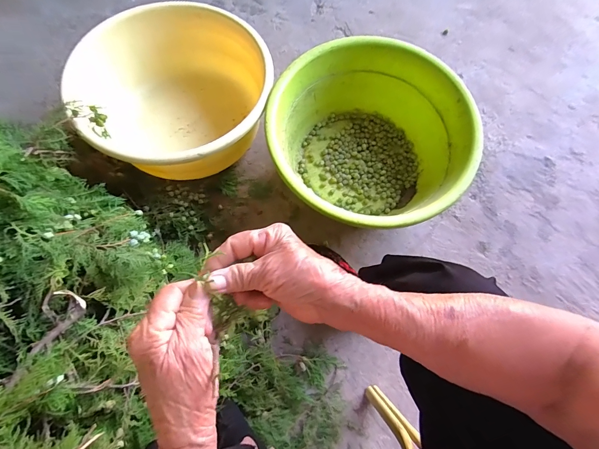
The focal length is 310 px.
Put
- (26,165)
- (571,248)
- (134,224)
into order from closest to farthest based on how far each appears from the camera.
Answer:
(26,165)
(134,224)
(571,248)

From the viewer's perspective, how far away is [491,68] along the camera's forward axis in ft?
3.135

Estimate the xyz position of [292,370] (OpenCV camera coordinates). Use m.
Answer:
(-0.015, 0.315, 0.671)

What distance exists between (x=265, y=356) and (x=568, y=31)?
1268mm

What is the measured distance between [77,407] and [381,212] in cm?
69.8

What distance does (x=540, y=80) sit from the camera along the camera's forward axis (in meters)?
0.905

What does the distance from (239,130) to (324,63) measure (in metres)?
0.266

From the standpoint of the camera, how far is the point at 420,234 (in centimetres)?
76.8

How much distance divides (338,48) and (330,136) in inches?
8.09

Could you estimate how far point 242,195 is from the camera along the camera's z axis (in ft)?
2.582

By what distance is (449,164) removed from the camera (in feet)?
2.271

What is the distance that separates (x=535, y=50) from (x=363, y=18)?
53.0 centimetres

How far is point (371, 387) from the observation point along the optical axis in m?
0.665

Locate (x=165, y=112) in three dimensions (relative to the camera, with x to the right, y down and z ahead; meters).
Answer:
(-0.358, -0.298, 0.827)

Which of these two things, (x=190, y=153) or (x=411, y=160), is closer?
(x=190, y=153)

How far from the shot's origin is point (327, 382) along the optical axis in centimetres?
67.6

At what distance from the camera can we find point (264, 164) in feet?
2.605

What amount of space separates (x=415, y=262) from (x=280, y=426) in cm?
48.7

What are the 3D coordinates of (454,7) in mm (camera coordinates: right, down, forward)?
(492, -686, 983)

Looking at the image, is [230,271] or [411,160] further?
[411,160]

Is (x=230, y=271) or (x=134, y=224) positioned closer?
(x=230, y=271)

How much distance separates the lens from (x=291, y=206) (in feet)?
2.575

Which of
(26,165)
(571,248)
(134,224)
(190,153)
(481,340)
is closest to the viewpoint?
(481,340)
